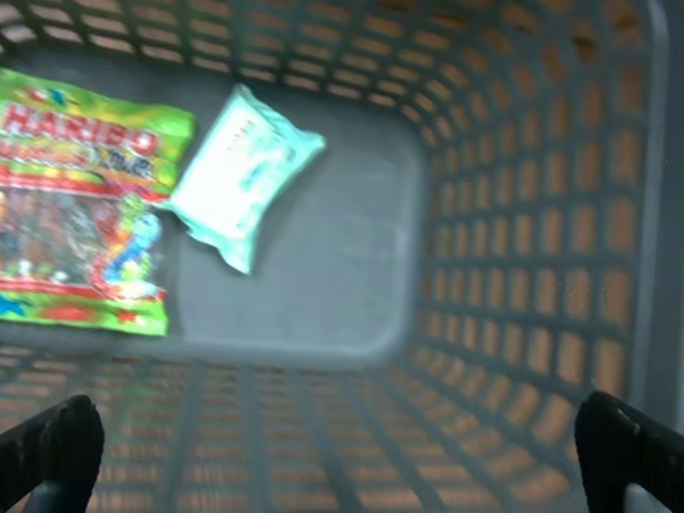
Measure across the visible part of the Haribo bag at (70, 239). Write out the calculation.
Actual size: about 17.6 cm
Endpoints: (59, 323), (90, 92)
Size in the image = sqrt((90 - 59)^2 + (323 - 92)^2) = 233 px
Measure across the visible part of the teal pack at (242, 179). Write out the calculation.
Actual size: about 11.8 cm
Endpoints: (203, 241), (283, 116)
Size in the image = sqrt((283 - 203)^2 + (241 - 116)^2) = 148 px
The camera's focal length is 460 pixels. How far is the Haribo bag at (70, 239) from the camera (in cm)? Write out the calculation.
Depth = focal length * actual size / size in the image = 460 * 17.6 / 233 = 34.7 cm
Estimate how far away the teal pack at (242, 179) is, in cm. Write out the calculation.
Depth = focal length * actual size / size in the image = 460 * 11.8 / 148 = 36.7 cm
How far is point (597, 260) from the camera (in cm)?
23.0
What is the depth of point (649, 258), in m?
0.204
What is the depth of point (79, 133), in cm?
33.6
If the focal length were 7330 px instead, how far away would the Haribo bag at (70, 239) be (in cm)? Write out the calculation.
Depth = focal length * actual size / size in the image = 7330 * 17.6 / 233 = 553.7 cm
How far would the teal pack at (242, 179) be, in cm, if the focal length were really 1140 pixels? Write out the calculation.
Depth = focal length * actual size / size in the image = 1140 * 11.8 / 148 = 90.9 cm
